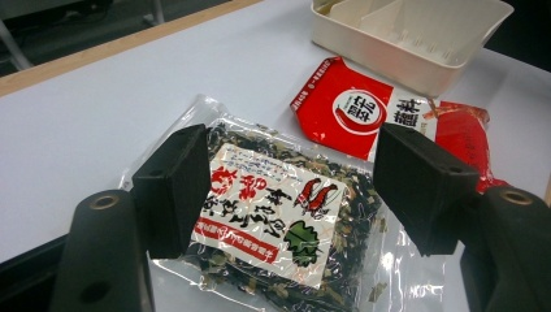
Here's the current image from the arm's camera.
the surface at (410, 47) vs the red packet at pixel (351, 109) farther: The surface at (410, 47)
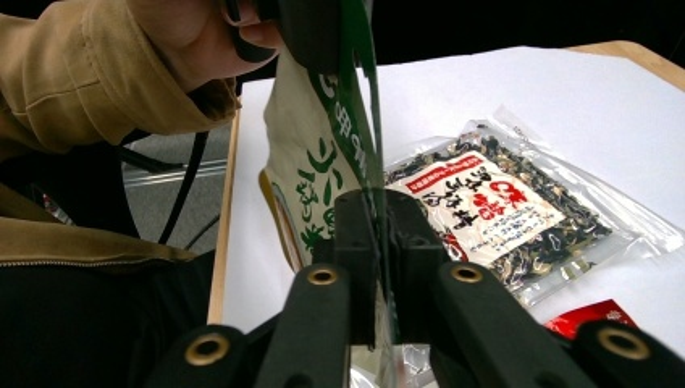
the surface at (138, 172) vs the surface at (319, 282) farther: The surface at (138, 172)
